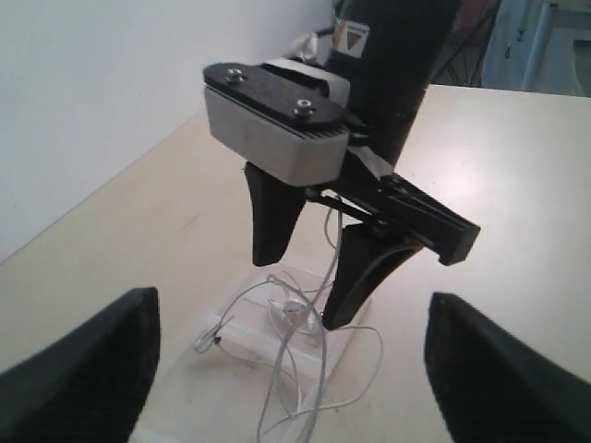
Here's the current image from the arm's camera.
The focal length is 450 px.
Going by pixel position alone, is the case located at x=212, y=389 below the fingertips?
yes
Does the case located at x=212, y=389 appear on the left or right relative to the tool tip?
left
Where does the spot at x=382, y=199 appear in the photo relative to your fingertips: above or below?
above
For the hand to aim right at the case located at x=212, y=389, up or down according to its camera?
down
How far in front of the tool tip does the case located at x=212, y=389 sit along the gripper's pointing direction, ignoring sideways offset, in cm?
approximately 15.5 centimeters
